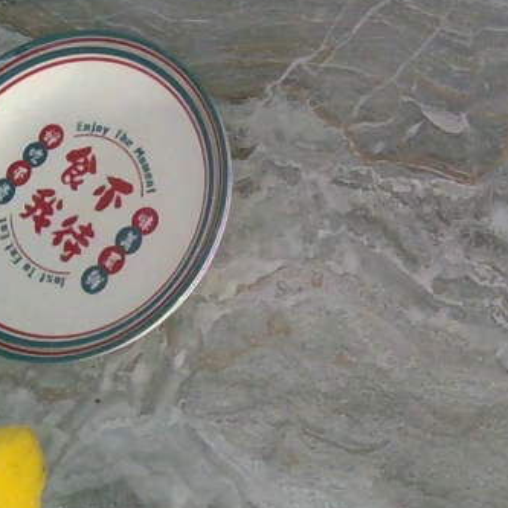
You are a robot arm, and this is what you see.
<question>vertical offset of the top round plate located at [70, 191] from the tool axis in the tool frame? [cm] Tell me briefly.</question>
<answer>Go 6.0 cm down.</answer>
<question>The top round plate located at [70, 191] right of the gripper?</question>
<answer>No.</answer>
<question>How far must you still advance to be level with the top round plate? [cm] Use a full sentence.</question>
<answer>For the fingertips to be even with the top round plate, the arm must advance 26.5 cm.</answer>
